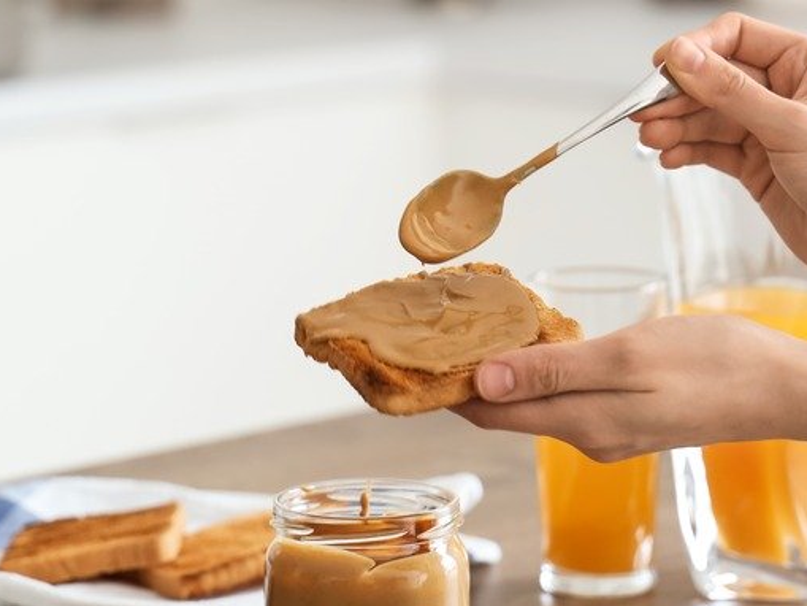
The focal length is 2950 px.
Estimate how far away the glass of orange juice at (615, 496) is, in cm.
118.0
